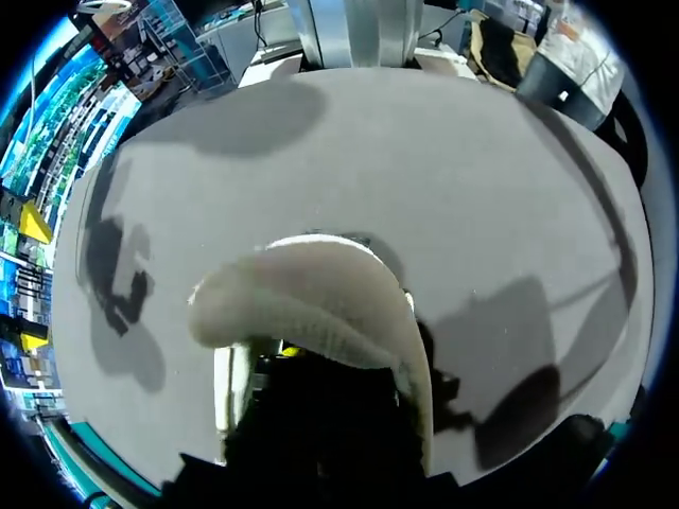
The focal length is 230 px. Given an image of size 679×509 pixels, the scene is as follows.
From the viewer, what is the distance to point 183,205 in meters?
0.186

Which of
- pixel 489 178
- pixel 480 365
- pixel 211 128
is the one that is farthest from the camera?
pixel 211 128

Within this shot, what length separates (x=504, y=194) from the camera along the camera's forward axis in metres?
0.151

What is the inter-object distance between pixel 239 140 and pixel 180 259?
131 millimetres

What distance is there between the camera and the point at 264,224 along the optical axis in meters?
0.168

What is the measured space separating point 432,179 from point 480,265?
0.077 m

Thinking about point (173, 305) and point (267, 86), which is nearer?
point (173, 305)

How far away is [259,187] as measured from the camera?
17.8cm

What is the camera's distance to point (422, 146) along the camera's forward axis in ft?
0.557

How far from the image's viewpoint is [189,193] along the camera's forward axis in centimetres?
18.9

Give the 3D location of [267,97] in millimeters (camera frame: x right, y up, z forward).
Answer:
(-76, 186, 211)

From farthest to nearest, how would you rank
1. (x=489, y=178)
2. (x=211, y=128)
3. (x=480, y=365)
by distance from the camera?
(x=211, y=128), (x=489, y=178), (x=480, y=365)

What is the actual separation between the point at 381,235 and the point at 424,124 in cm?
12.5

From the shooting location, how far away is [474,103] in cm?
17.9

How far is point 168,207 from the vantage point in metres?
0.189

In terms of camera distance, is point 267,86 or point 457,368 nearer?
point 457,368

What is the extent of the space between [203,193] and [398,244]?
0.181 meters

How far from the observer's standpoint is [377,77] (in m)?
0.201

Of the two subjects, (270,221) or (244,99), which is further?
(244,99)

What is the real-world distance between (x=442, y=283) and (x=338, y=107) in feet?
0.619

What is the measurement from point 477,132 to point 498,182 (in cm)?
6.3

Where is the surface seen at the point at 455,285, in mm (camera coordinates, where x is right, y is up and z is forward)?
(87, -23, 141)

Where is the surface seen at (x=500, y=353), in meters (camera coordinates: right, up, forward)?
(0.128, -0.076, 0.123)
